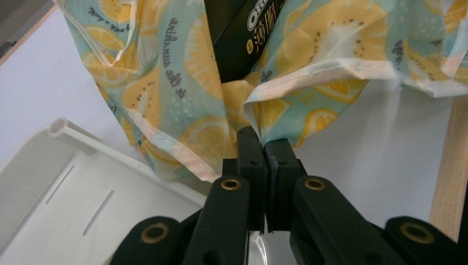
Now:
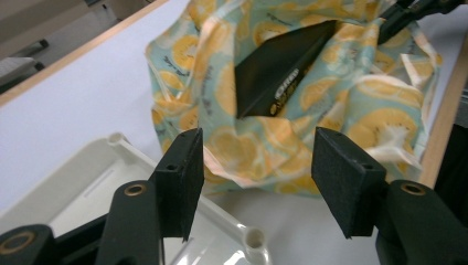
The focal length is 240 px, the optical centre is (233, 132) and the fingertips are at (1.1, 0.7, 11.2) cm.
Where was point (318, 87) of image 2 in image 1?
[301, 10]
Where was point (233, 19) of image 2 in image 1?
out of view
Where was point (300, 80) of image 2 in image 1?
[280, 4]
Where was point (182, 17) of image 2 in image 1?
out of view
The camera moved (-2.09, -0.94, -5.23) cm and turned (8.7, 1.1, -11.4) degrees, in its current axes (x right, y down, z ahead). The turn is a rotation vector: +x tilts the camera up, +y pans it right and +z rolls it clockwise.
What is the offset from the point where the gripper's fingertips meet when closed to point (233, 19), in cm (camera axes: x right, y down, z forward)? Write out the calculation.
Same point in image 1: out of view, so can't triangulate
Estimated depth: about 22.2 cm
Right of the camera = (x - centre x) * depth / focal length = (233 - 233) * 22.2 / 240 = 0.0 cm
Down from the camera = (y - centre y) * depth / focal length = (19 - 132) * 22.2 / 240 = -10.5 cm
Offset = (right, down, depth) - fingertips = (0.0, -10.5, 22.2) - (1.1, 0.7, 11.2) = (-1.1, -11.2, 11.0) cm
Between the fingers? no
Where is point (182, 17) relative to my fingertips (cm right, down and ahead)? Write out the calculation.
Same point in image 1: out of view, so can't triangulate
Estimated depth: about 24.7 cm
Right of the camera = (x - centre x) * depth / focal length = (182 - 233) * 24.7 / 240 = -5.2 cm
Down from the camera = (y - centre y) * depth / focal length = (17 - 132) * 24.7 / 240 = -11.8 cm
Offset = (right, down, depth) - fingertips = (-5.2, -11.8, 24.7) - (1.1, 0.7, 11.2) = (-6.3, -12.5, 13.5) cm
Between the fingers? no
